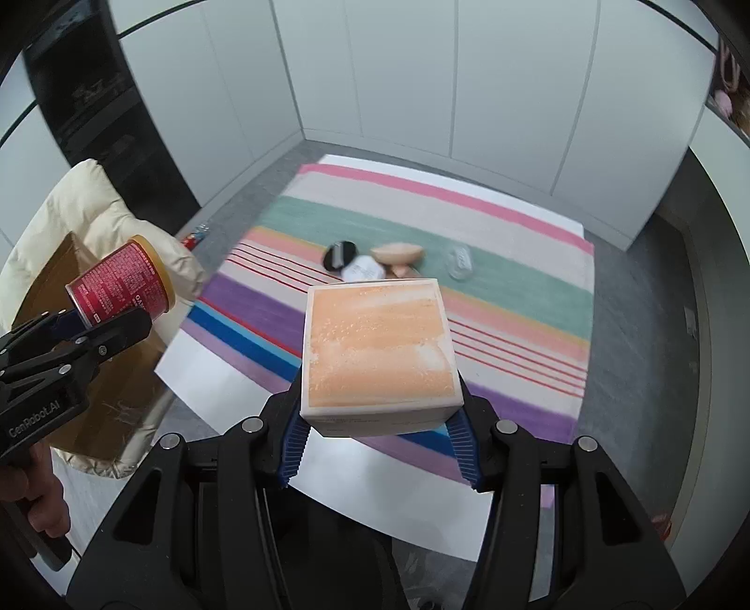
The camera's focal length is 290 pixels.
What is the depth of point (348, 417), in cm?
8.3
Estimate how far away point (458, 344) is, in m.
0.331
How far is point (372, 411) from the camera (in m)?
0.080
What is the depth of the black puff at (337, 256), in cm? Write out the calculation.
Physical size: about 5.3 cm
Endpoints: (324, 268), (353, 242)
Apparent size = sqrt((353 - 324)^2 + (268 - 242)^2) = 39 px
Depth = focal length * physical size / apparent size = 290 * 5.3 / 39 = 39.4 cm
